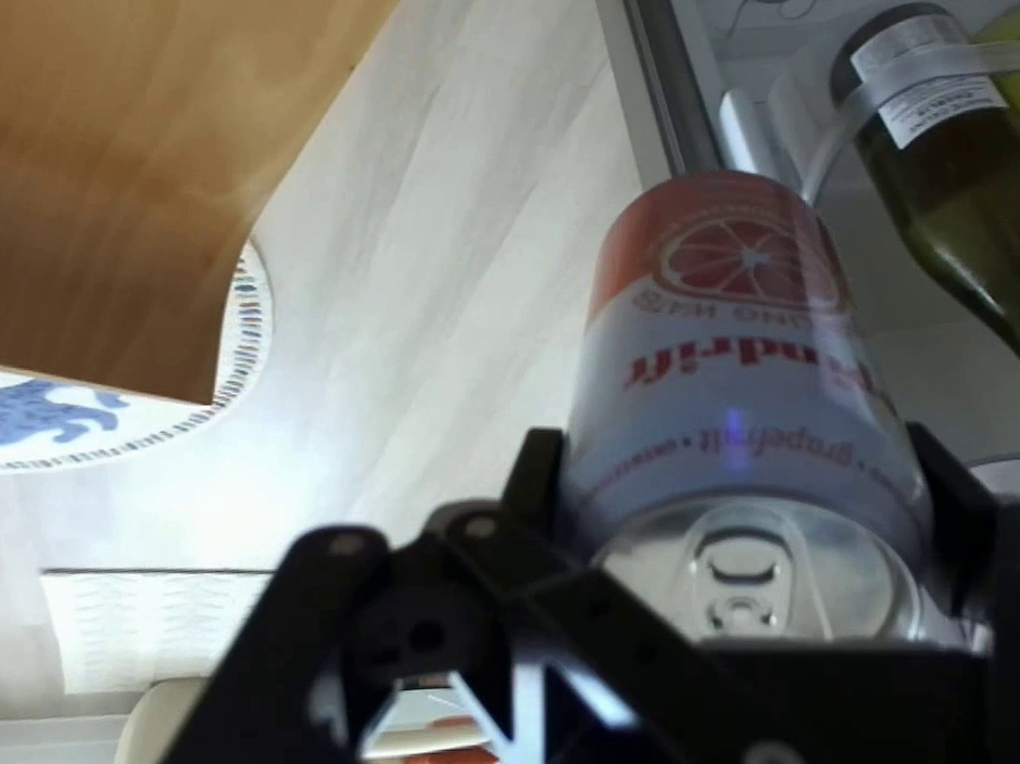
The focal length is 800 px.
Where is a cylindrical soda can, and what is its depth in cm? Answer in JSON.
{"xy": [748, 499], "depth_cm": 12.0}
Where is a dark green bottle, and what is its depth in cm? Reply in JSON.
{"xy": [966, 179], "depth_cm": 40.8}
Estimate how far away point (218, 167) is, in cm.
55.2
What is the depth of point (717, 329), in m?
0.142
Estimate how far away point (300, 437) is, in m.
2.035
